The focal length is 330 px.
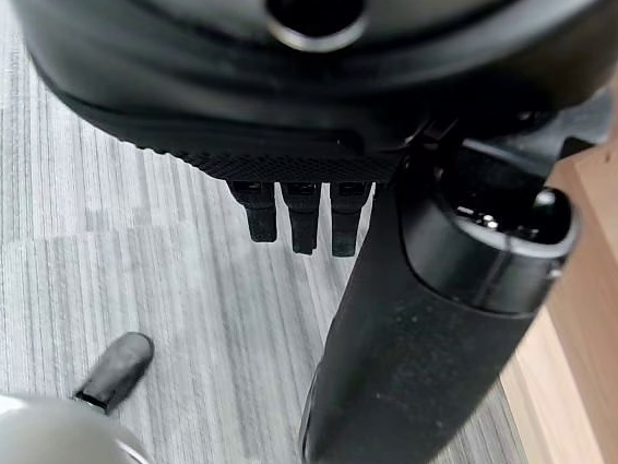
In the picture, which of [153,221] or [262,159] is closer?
[262,159]

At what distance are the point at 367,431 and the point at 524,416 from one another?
0.66 m

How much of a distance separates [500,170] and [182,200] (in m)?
0.63

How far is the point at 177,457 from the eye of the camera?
500 millimetres

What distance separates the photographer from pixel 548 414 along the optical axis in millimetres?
517

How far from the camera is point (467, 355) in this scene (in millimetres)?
57

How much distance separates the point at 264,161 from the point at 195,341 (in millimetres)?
538

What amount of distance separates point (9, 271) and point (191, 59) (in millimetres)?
679

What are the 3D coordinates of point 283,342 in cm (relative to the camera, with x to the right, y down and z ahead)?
(-4.3, 18.9, 56.8)

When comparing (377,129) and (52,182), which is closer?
(377,129)

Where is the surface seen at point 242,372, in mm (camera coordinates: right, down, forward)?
(-106, 230, 546)

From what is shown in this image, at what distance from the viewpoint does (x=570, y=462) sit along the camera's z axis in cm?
49.6

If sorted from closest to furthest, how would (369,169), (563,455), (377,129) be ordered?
(377,129) < (369,169) < (563,455)

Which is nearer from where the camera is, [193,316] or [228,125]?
[228,125]

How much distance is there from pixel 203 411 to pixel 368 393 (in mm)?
547

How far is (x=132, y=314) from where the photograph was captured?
55.4cm

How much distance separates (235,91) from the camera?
51 millimetres

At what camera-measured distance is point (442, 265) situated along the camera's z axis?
0.05 m

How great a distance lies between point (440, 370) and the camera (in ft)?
0.20

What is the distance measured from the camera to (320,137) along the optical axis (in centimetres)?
5.8

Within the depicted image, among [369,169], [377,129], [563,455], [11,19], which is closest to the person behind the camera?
[377,129]

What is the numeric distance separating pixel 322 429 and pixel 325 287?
531 millimetres

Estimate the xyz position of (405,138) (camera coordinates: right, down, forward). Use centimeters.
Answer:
(1.8, -1.7, 5.9)
